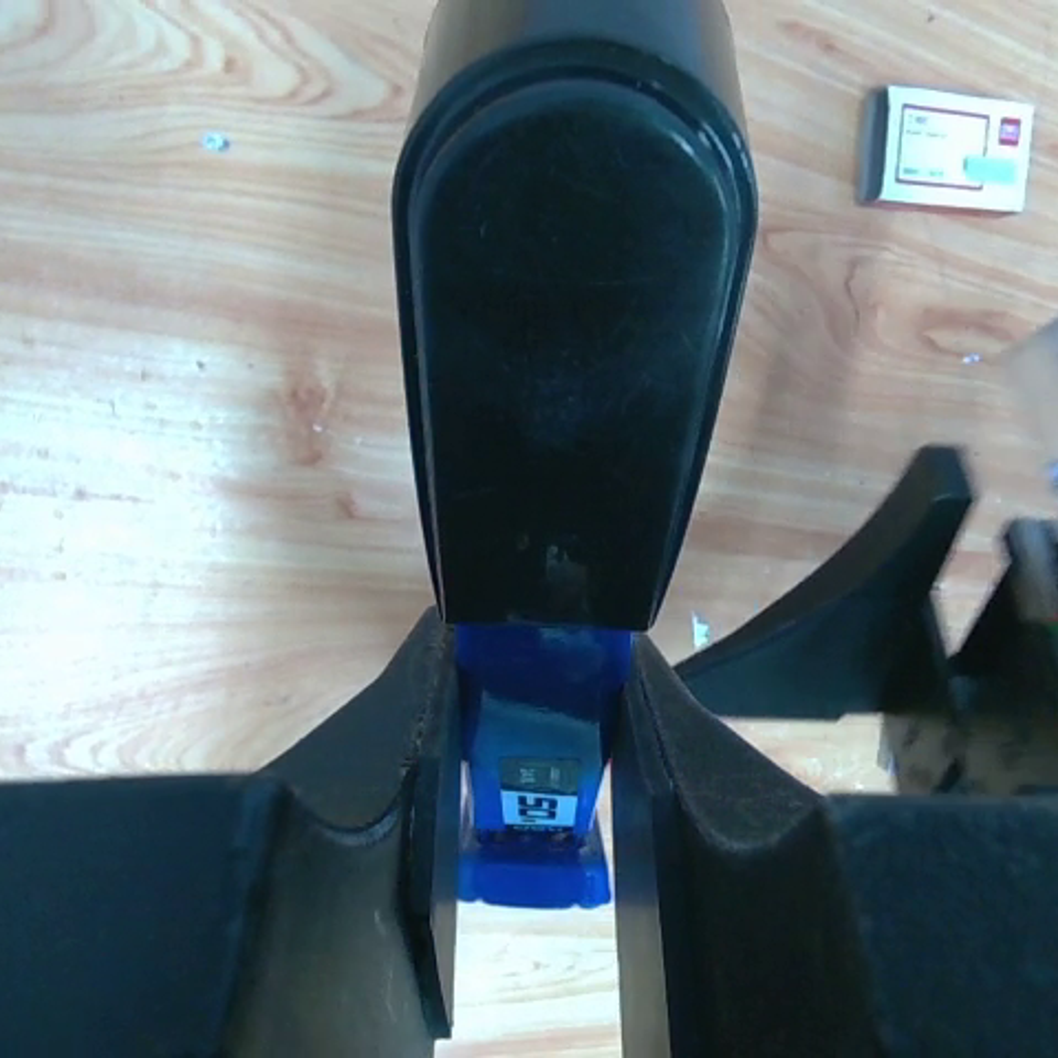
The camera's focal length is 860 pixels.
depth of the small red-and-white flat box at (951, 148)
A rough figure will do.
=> ~31 cm
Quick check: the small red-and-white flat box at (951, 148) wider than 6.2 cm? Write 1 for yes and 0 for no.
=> 0
